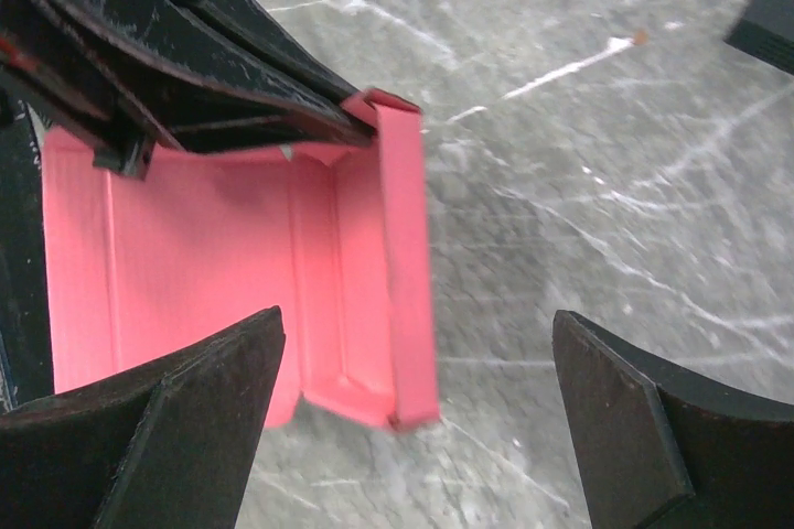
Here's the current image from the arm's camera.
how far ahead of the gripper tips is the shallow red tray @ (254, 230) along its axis The shallow red tray @ (254, 230) is 8.1 centimeters ahead.
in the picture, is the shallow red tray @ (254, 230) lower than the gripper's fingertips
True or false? False.
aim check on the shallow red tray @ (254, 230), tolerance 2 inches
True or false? False
